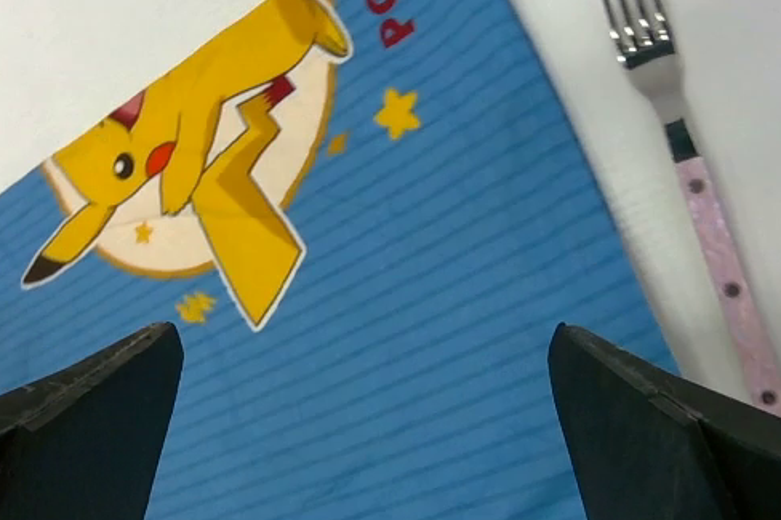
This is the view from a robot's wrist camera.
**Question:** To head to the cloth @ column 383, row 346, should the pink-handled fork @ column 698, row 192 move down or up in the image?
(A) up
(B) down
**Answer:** B

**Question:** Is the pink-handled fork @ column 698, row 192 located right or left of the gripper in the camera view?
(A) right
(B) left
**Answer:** A

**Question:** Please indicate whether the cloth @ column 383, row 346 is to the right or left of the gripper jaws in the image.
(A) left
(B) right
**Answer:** B

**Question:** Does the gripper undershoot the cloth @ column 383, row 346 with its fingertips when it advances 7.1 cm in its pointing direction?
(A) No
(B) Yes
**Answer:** B

